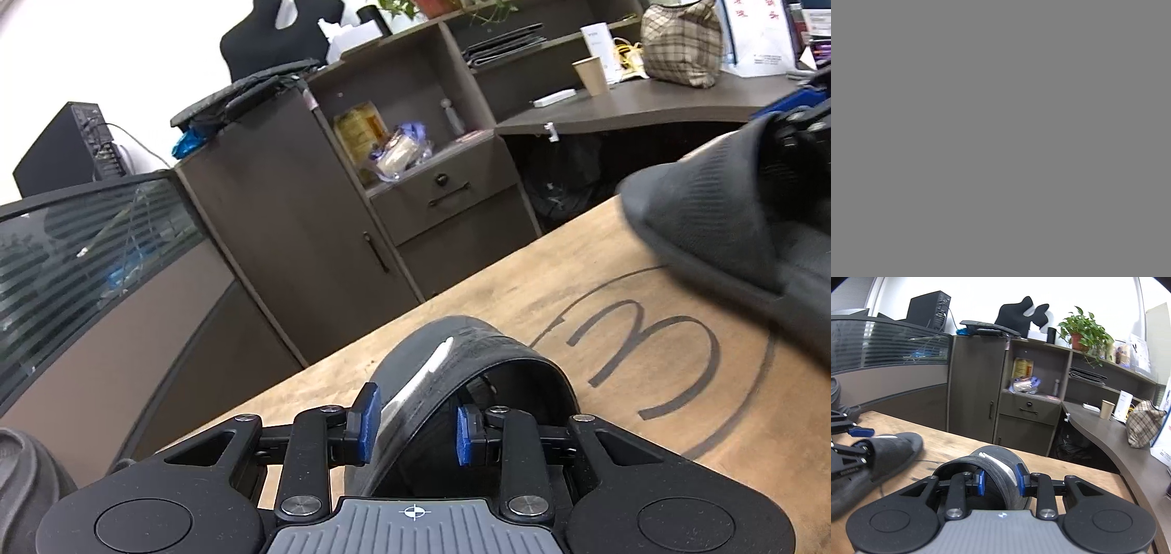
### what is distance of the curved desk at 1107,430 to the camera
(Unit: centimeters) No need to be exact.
From where the picture was taken, the curved desk at 1107,430 is about 55 centimeters away.

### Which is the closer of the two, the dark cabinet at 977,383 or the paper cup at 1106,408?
Of the paper cup at 1106,408 and the dark cabinet at 977,383, the one nearer the lens is the paper cup.

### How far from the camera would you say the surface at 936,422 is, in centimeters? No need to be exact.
The range from the camera to the surface at 936,422 is 112 centimeters.

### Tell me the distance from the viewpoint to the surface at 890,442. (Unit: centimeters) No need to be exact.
The distance from the camera to the surface at 890,442 is 21 centimeters.

